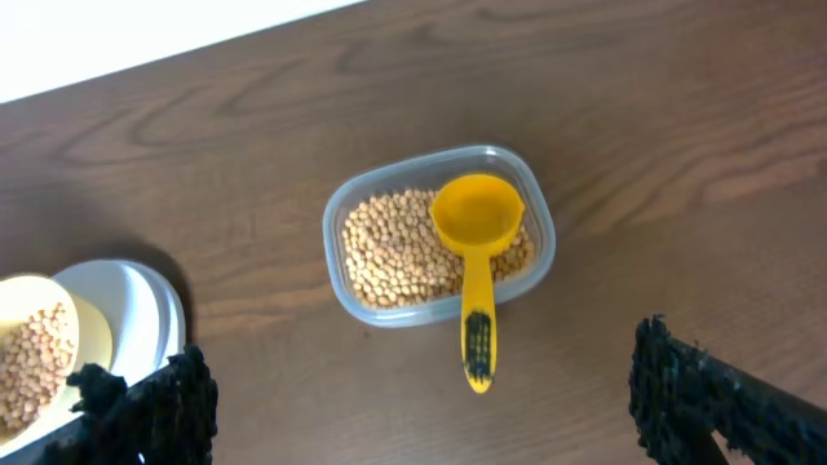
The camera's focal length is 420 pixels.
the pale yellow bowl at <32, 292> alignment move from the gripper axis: Left 0.293 metres, then down 0.107 metres.
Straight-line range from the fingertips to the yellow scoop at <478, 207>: 0.237 metres.
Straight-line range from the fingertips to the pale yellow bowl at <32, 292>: 0.370 metres.
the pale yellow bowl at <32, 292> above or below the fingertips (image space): Above.
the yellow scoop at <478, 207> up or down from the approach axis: Down.
